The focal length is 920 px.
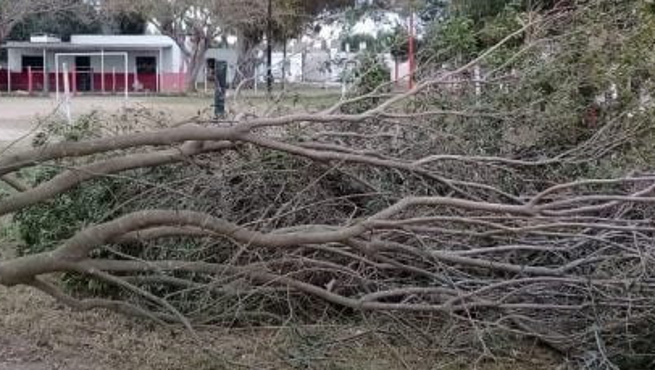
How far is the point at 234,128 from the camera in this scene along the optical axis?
4101mm

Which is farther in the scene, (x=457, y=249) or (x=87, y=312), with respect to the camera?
(x=87, y=312)

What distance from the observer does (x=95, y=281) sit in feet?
16.7

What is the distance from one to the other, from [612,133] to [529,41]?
71cm

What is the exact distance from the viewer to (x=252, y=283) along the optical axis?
4.55m

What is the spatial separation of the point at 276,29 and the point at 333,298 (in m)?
37.3

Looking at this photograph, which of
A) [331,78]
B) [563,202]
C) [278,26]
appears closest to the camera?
[563,202]

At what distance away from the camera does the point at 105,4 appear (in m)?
39.5

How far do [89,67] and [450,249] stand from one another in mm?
40185

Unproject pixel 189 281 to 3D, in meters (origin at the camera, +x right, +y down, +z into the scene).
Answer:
(-0.66, 0.46, 4.35)

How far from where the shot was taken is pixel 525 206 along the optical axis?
4090 millimetres

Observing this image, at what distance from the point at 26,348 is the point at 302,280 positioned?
1575 millimetres

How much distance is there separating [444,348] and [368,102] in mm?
1470

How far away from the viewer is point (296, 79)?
652cm

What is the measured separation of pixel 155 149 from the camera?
471cm

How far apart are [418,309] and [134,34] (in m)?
47.4

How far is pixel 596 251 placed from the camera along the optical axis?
432 cm

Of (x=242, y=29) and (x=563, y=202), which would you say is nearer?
(x=563, y=202)

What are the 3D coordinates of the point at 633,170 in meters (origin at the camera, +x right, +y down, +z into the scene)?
(1.49, -0.07, 4.53)

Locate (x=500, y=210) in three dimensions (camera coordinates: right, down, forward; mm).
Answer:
(751, 112, 4015)

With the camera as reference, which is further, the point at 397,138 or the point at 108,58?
the point at 108,58

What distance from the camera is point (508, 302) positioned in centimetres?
439

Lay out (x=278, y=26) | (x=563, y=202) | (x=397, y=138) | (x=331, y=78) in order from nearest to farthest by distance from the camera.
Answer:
(x=563, y=202), (x=397, y=138), (x=331, y=78), (x=278, y=26)
